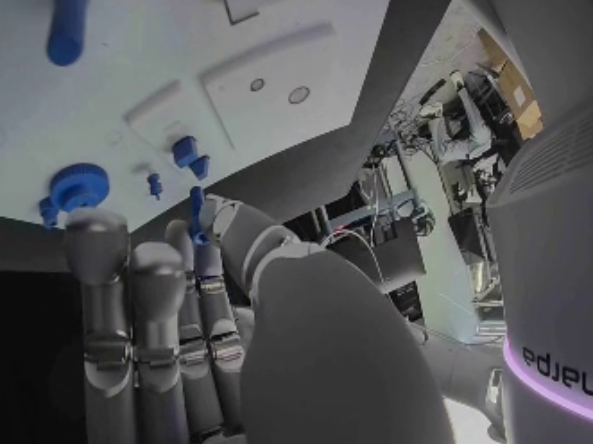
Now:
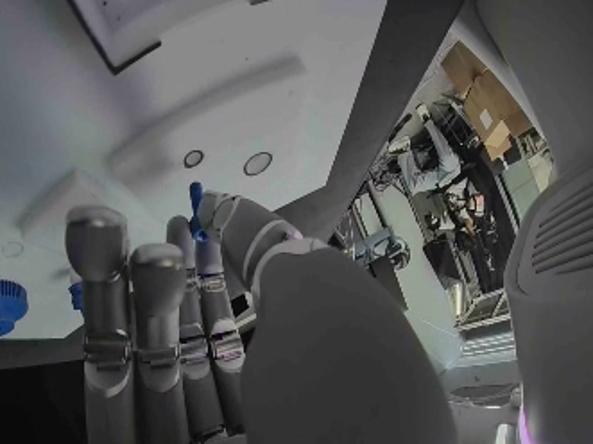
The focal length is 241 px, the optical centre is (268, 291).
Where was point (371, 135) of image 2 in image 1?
[387, 86]
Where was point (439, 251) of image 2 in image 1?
[464, 224]
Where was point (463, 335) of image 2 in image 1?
[479, 314]
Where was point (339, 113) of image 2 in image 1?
[360, 65]
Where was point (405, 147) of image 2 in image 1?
[437, 113]
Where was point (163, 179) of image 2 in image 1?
[235, 98]
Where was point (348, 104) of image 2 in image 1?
[367, 59]
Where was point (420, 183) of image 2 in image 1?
[450, 151]
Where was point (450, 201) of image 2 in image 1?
[479, 175]
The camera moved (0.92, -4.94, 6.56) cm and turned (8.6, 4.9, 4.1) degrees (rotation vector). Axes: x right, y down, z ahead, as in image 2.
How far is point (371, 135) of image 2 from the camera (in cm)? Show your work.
Same point in image 1: (387, 86)
Lens distortion: too large to triangulate
Depth ≈ 21.7 cm
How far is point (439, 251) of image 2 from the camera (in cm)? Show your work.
Same point in image 1: (464, 224)
Lens distortion: too large to triangulate
Depth ≈ 254.2 cm
